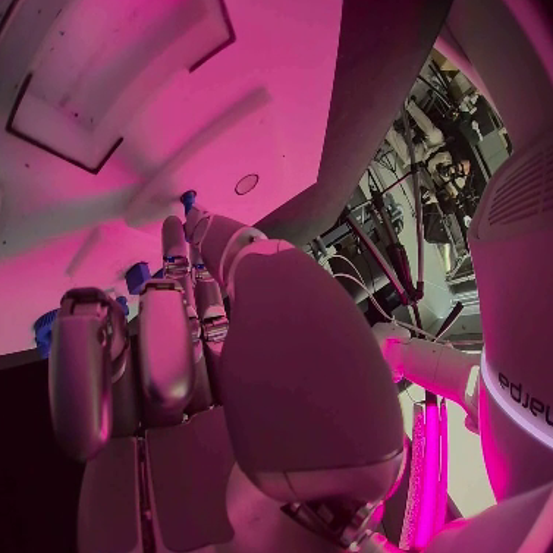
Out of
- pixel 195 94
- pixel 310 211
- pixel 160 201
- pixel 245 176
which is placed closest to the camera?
pixel 195 94

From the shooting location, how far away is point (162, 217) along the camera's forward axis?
0.409 ft

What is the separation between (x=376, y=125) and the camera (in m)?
0.20

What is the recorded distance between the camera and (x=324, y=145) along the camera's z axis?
189 mm

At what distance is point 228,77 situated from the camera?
7.4cm

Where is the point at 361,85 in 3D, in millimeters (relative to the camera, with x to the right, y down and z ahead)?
(76, -127, 131)

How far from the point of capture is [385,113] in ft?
0.62

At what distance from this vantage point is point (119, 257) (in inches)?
5.00

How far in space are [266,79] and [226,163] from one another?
51 millimetres

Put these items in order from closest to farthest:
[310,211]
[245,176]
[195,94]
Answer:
1. [195,94]
2. [245,176]
3. [310,211]

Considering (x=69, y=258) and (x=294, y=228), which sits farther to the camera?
(x=294, y=228)

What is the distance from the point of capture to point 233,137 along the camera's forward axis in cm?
10.6

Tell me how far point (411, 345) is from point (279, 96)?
518 millimetres

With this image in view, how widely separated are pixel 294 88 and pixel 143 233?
0.13 metres

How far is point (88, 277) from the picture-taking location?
0.382 feet

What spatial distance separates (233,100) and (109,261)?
136 mm

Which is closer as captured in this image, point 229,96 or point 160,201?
point 229,96

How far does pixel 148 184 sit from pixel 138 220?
0.094ft

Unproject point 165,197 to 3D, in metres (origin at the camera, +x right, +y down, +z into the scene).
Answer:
(-0.071, -0.042, 0.110)

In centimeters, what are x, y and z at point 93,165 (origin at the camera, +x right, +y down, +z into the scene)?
(-6.6, -3.5, 4.8)

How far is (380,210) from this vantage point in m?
0.68

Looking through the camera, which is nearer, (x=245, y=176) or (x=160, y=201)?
(x=160, y=201)
